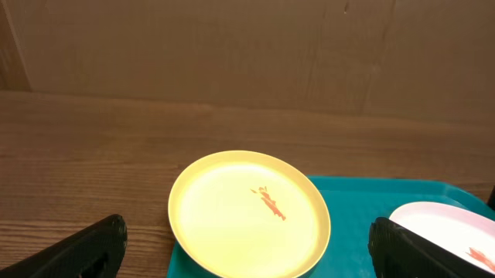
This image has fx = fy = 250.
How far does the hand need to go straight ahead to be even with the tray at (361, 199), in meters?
approximately 0.214 m
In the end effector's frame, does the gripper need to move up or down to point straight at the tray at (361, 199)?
down
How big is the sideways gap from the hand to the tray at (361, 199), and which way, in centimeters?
right 16.2 cm
